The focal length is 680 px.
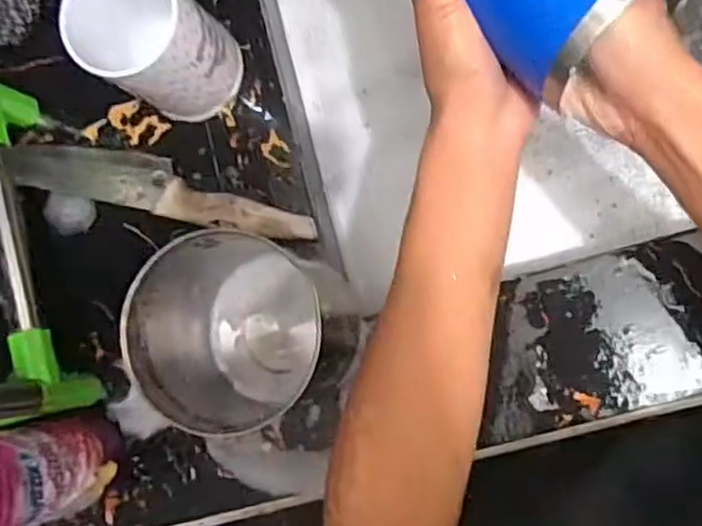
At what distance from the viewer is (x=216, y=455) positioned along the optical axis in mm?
539

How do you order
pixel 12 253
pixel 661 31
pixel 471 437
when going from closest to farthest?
pixel 661 31 < pixel 471 437 < pixel 12 253

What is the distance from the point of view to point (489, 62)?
34.0 cm

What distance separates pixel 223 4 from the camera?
568 millimetres

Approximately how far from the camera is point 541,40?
0.325 m

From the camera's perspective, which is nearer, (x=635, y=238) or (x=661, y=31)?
(x=661, y=31)

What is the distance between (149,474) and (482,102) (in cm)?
39.3

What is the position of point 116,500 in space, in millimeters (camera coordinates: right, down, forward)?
(-175, 183, 562)

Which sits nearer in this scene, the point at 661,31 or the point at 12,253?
the point at 661,31

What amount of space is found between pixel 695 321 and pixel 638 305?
4.2 centimetres

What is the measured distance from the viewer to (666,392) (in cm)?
45.4

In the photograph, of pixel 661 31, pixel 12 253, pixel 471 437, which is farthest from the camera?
pixel 12 253

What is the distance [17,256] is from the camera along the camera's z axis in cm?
50.1

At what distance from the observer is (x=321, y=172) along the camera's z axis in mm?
598

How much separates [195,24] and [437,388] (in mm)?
309

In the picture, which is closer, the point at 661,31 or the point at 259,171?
the point at 661,31

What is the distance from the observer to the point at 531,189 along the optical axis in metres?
0.551

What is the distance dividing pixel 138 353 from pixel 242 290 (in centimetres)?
10.8

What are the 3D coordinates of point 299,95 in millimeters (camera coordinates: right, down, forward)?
(-40, -145, 610)

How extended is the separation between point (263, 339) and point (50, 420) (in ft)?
0.495

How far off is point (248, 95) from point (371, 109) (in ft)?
0.343

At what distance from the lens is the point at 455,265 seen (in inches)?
13.71

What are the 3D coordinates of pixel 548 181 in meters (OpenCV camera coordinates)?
(0.166, -0.068, 0.549)
